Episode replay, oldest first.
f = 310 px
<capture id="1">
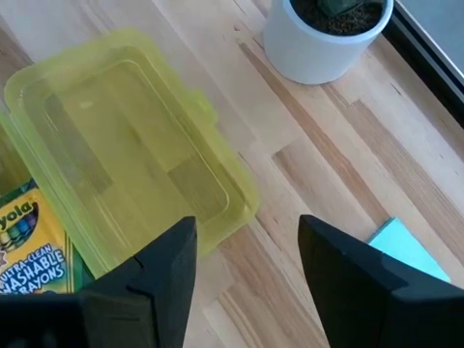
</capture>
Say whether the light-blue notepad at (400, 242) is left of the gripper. no
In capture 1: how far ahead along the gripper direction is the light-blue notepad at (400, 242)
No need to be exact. around 157 mm
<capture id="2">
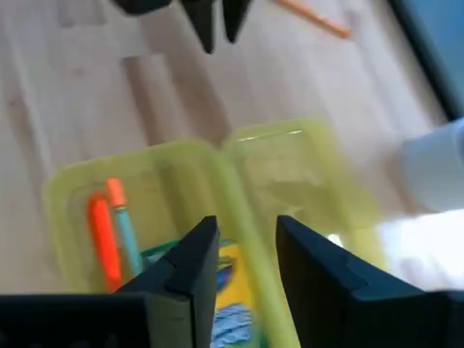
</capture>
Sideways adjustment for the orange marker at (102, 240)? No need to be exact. left 109 mm
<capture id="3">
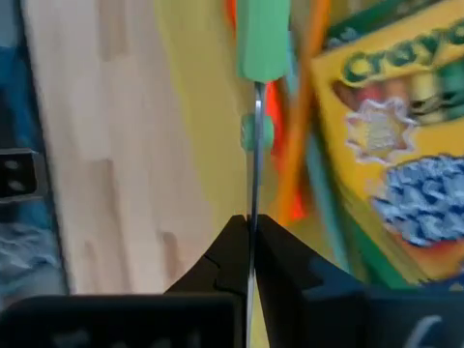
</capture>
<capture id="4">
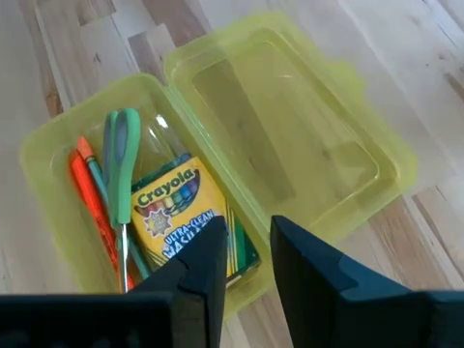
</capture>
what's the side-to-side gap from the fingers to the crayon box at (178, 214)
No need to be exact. left 45 mm
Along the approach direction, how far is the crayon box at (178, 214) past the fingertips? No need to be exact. around 127 mm
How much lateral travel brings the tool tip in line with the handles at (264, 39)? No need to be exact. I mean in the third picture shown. right 1 mm
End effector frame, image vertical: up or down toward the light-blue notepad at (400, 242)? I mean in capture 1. down
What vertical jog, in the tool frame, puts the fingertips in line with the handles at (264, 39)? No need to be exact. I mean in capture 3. up 60 mm
